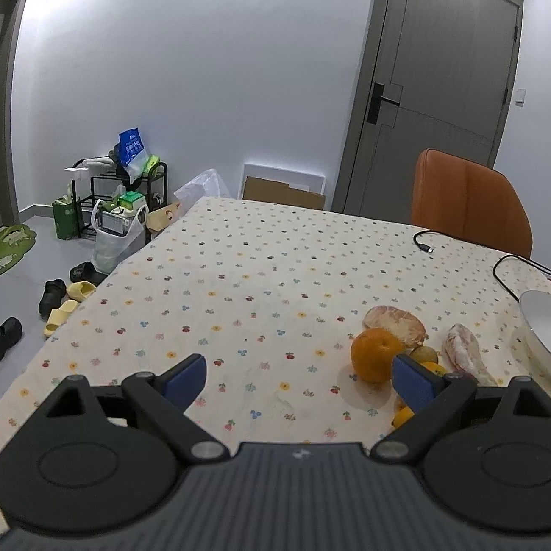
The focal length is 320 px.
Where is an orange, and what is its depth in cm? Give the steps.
Pixel: (375, 347)
Endpoints: (363, 380), (384, 329)
Size in the image = sqrt((384 - 363)^2 + (380 - 329)^2) = 55 px
Actual size: about 4.1 cm
Depth = focal length * actual size / size in the image = 320 * 4.1 / 55 = 23.9 cm
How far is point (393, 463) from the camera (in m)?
0.057
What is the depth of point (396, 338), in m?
0.230
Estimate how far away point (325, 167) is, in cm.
161.7
